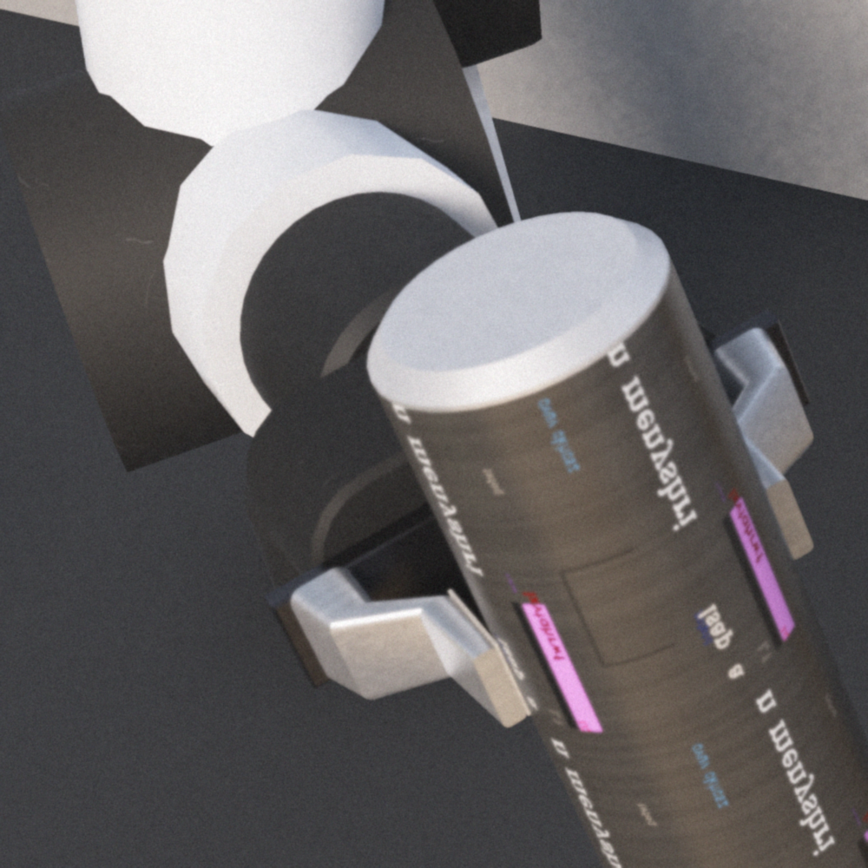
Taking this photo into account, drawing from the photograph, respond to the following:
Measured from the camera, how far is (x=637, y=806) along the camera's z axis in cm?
52.3

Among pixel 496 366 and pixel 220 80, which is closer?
pixel 496 366

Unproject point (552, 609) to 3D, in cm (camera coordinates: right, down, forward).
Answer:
(2.0, 2.9, 50.1)

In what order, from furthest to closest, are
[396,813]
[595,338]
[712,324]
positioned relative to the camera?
[712,324]
[396,813]
[595,338]

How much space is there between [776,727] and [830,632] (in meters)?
0.285

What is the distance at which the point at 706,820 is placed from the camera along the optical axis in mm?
521

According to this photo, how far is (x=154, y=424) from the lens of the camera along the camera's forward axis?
693 mm

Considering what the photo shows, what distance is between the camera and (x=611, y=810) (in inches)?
20.77

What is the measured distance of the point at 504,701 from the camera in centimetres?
52.7

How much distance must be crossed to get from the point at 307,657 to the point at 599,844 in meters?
0.065

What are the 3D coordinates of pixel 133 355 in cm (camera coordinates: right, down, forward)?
(-6.7, -1.8, 67.9)

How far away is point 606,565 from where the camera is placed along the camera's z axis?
494 mm

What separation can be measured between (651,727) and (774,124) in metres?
0.517

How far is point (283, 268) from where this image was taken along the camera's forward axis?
63.5cm

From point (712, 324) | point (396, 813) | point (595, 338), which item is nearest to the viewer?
point (595, 338)

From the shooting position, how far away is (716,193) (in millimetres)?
1017

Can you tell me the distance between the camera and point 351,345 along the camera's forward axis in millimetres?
601

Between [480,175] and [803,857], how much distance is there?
8.19 inches

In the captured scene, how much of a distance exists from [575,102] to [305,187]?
0.436 metres

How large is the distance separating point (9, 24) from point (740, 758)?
864mm

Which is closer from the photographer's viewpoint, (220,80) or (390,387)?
(390,387)

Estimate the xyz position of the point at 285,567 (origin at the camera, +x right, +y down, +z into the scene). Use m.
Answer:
(-0.041, 0.037, 0.847)

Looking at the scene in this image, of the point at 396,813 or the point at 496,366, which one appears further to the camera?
the point at 396,813
